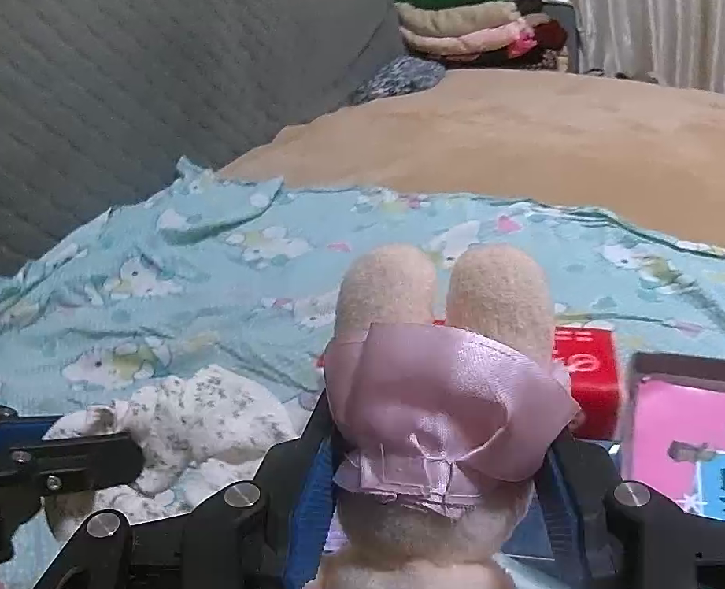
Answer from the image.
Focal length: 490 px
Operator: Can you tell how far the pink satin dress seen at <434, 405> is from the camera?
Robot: 91mm.
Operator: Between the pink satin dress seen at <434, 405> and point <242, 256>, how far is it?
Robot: 529mm.
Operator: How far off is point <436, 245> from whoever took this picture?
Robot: 546mm.
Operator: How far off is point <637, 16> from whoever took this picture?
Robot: 2025mm.
